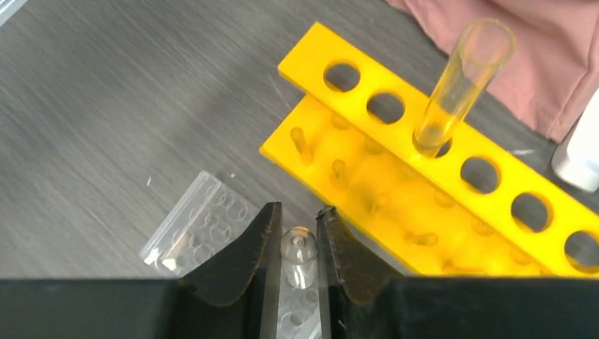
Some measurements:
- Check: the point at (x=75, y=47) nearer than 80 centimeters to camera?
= Yes
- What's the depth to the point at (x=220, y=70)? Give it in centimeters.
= 34.7
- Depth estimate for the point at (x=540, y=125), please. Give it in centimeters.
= 29.9
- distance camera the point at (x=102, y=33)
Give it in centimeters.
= 36.7
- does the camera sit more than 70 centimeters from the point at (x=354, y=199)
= No
